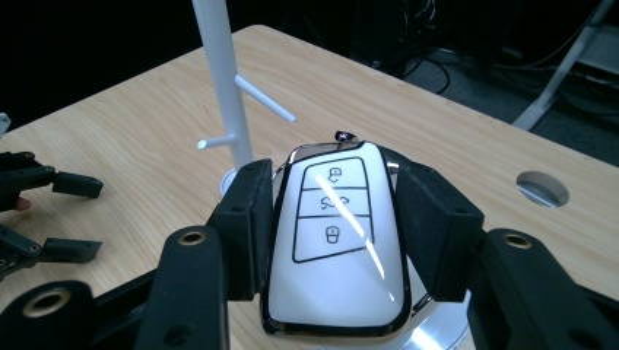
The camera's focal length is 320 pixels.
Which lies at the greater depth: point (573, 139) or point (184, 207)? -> Point (573, 139)
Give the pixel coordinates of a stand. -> (222, 88)
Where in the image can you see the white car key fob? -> (336, 241)
